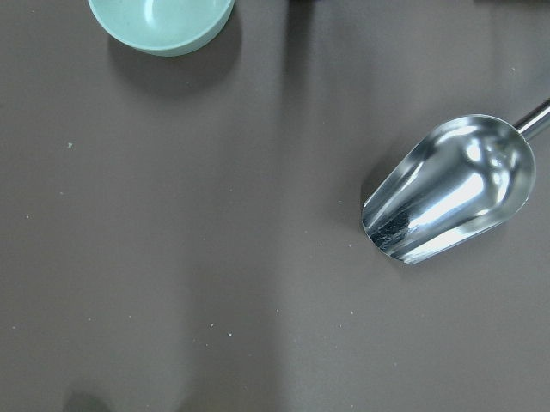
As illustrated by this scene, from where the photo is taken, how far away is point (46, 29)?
0.405m

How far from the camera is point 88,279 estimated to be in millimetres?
389

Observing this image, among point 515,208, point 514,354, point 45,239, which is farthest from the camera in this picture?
point 45,239

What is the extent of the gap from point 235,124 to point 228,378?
0.799ft

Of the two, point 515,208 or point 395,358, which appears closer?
point 515,208

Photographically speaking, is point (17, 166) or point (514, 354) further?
point (17, 166)

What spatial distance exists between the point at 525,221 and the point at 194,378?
340mm

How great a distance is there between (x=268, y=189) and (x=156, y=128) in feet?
0.414

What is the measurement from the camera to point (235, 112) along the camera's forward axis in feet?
1.267

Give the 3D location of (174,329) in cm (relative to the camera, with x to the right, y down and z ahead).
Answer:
(-9.8, 12.0, 38.1)

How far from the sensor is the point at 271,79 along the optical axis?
385 millimetres

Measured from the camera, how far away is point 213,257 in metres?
0.381

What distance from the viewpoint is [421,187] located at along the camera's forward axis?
0.348 meters

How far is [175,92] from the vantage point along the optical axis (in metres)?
0.392

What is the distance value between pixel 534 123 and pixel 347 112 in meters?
0.155

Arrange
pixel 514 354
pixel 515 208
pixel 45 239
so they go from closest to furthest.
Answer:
pixel 515 208 → pixel 514 354 → pixel 45 239

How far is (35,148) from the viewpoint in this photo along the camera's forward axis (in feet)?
1.312

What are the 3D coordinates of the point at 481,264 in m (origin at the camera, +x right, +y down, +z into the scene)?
(0.187, 0.055, 0.362)

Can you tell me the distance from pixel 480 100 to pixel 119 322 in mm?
404

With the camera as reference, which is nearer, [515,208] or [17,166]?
[515,208]

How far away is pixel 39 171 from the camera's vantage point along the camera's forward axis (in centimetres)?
39.8

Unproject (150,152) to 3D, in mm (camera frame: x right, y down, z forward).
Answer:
(-123, -51, 391)

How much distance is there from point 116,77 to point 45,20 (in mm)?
99
